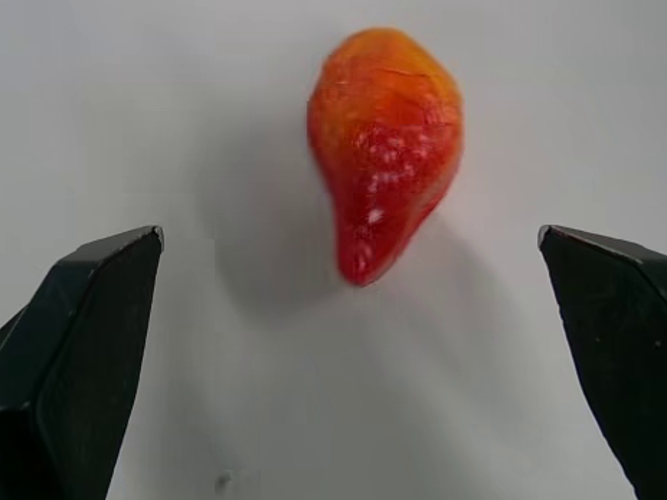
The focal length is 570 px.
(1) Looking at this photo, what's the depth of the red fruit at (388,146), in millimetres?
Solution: 145 millimetres
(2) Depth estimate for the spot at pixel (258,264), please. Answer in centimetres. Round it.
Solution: 17 centimetres
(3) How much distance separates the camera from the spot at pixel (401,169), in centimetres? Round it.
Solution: 14 centimetres
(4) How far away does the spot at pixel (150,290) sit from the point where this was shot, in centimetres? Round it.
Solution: 10 centimetres
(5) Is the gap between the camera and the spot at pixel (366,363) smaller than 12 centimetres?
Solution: no
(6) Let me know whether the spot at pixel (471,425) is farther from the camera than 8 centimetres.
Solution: yes
